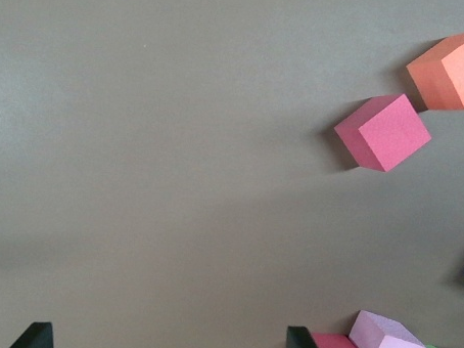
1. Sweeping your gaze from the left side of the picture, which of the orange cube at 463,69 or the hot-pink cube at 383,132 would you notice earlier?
The hot-pink cube
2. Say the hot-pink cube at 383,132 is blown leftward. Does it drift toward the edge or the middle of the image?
The middle
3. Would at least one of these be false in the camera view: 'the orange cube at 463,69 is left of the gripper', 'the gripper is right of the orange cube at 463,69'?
Yes
